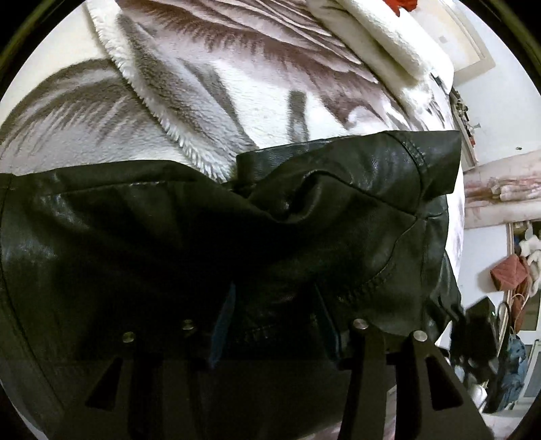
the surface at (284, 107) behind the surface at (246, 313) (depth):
43 mm
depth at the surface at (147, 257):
89 mm
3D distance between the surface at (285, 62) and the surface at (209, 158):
136 mm
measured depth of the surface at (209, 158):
118 mm
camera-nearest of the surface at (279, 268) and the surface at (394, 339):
the surface at (394, 339)
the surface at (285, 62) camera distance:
155 mm
